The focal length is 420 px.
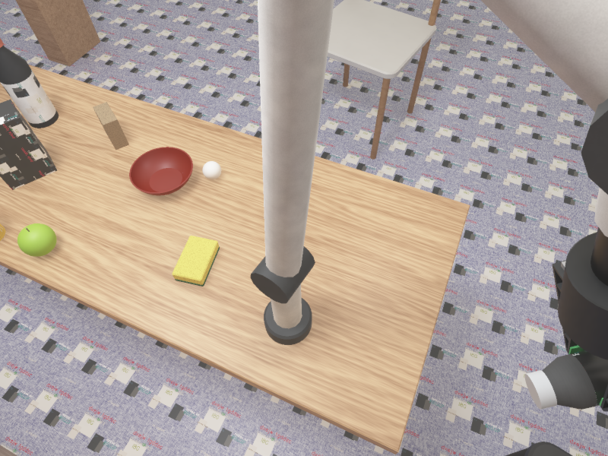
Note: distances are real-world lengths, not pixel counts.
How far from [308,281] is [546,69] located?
2253 mm

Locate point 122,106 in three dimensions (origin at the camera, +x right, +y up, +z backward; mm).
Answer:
(-458, 308, -1073)

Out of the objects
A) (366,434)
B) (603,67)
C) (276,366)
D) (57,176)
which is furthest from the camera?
(57,176)

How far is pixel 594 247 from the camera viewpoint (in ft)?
0.84

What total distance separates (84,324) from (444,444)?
1.27 m

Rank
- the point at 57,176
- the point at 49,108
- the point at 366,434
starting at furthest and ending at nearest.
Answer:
1. the point at 49,108
2. the point at 57,176
3. the point at 366,434

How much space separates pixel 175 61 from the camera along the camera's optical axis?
240.6cm

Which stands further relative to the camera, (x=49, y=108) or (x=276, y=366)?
(x=49, y=108)

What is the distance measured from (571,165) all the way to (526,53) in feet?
2.83

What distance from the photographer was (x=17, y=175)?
0.90 meters

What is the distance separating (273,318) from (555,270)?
0.46 meters

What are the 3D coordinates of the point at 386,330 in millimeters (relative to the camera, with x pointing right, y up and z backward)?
(142, -177, -730)

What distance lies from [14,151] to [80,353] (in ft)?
2.79

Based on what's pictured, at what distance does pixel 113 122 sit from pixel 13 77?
0.23m

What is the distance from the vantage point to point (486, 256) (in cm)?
166.0

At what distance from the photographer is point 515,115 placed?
6.970 feet

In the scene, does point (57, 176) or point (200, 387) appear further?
point (200, 387)

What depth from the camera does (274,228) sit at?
454mm

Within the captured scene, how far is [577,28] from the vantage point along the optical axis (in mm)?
165

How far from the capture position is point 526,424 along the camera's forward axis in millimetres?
1316

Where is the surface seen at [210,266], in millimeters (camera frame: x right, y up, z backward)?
(-175, -72, -800)

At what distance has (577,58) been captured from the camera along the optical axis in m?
0.17
